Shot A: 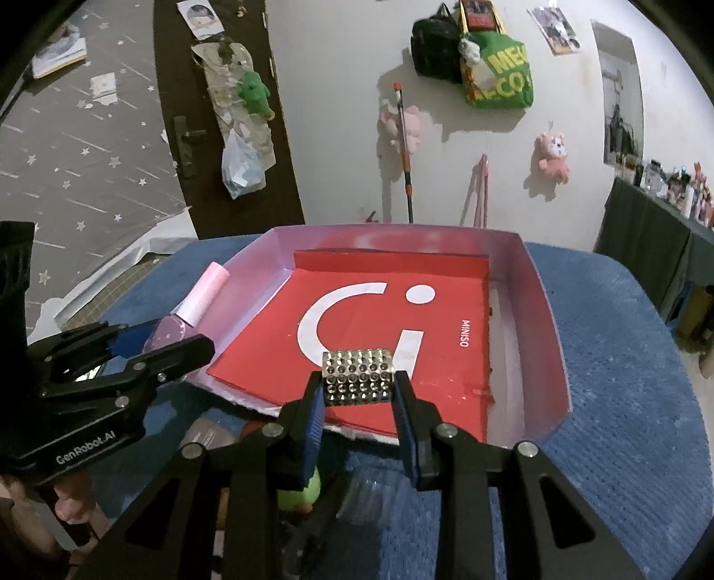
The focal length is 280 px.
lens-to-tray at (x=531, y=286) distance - 0.201 metres.
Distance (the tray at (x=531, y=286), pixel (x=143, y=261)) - 0.948 metres.
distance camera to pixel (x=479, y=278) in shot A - 0.296 metres.
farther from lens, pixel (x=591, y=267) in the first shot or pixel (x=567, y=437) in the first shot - Pixel (x=591, y=267) in the first shot.
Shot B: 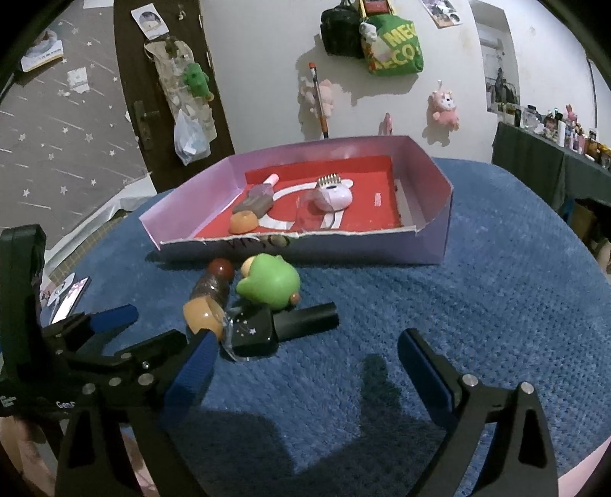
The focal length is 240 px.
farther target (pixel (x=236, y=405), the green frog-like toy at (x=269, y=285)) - The green frog-like toy at (x=269, y=285).
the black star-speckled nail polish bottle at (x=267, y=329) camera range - 0.140 metres.
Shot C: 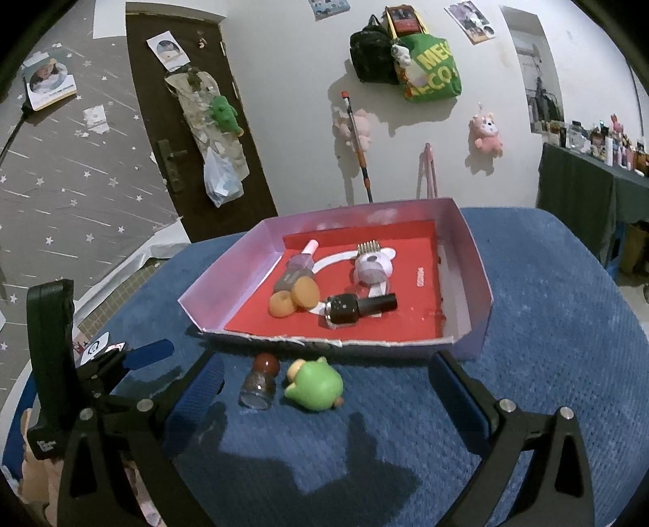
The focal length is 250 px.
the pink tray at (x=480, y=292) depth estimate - 0.179 metres.
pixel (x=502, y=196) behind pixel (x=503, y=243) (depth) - 0.880 metres.
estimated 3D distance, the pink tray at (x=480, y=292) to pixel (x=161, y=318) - 0.476 metres.
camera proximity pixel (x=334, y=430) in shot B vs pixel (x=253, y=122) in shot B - Pixel (x=334, y=430) in shot B.
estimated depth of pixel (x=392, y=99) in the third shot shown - 1.060 metres.
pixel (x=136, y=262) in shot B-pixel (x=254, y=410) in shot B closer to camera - Pixel (x=254, y=410) in shot B.
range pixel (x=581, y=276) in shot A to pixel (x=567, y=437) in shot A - 0.259 metres.
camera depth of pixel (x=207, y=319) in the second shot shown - 0.141 metres.
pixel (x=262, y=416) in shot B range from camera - 0.113 metres.
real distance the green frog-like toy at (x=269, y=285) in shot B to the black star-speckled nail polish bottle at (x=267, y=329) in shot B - 0.032 metres.
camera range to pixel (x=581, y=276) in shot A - 0.290 metres.
